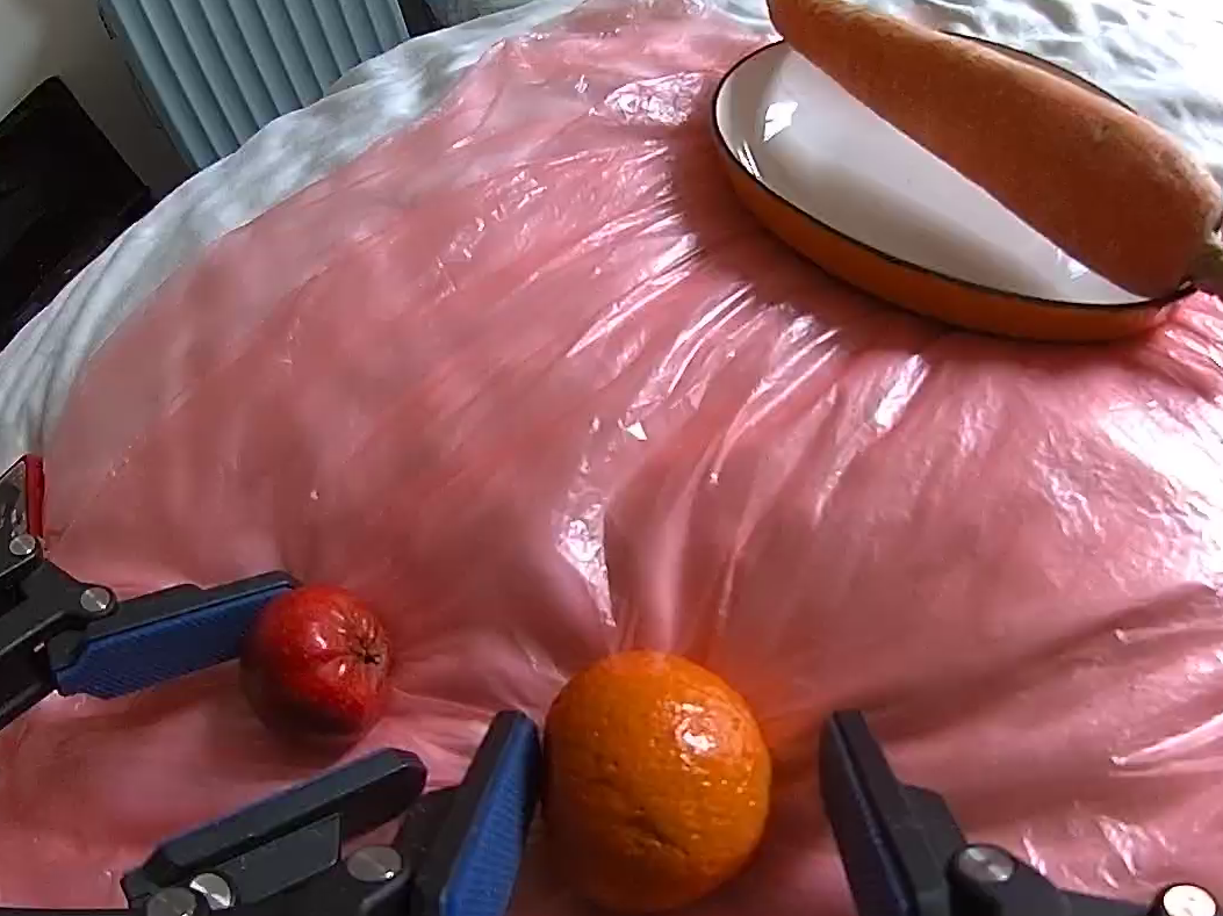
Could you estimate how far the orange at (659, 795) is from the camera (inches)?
3.9
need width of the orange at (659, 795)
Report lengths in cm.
3.5
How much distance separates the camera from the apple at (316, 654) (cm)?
12.2
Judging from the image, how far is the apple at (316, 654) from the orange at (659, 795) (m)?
0.071
